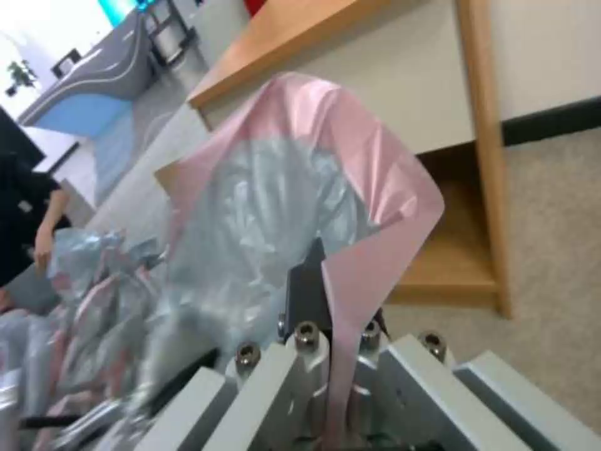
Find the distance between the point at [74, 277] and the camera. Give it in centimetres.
Approximately 98.3 centimetres
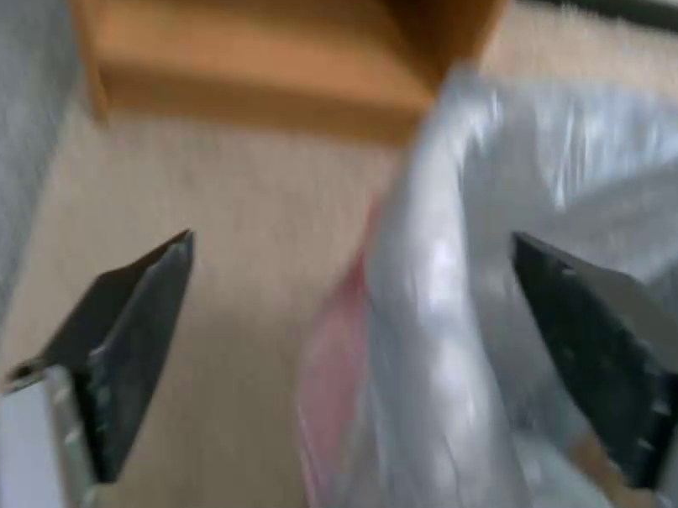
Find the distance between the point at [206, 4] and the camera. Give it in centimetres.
Approximately 42.7 centimetres
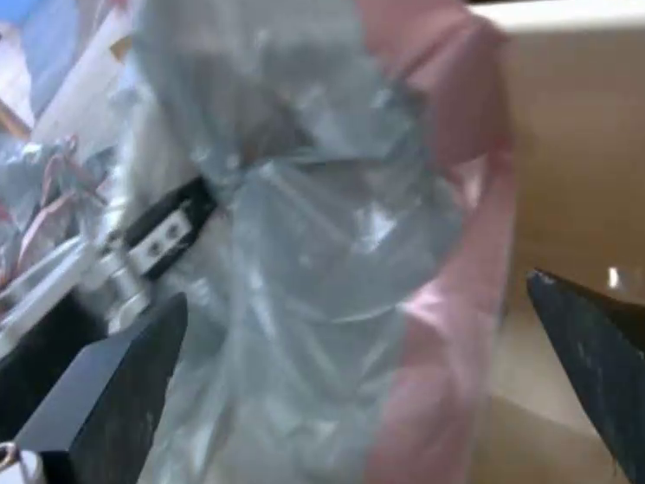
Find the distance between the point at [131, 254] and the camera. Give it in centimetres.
Approximately 17.3 centimetres
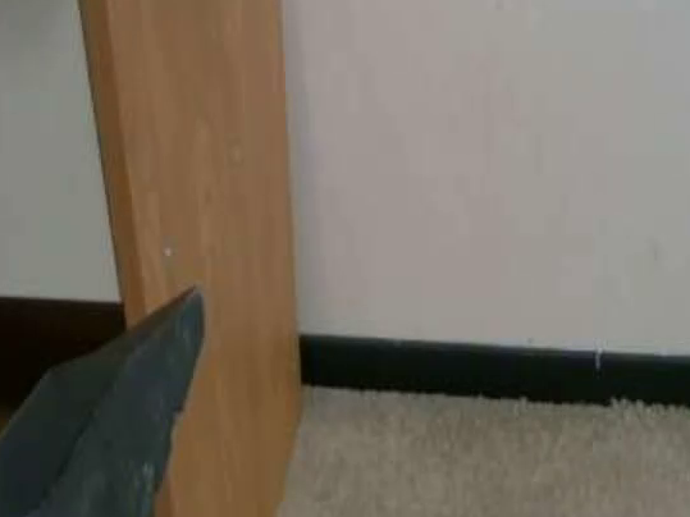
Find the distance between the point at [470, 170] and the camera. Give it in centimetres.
Approximately 66.9 centimetres
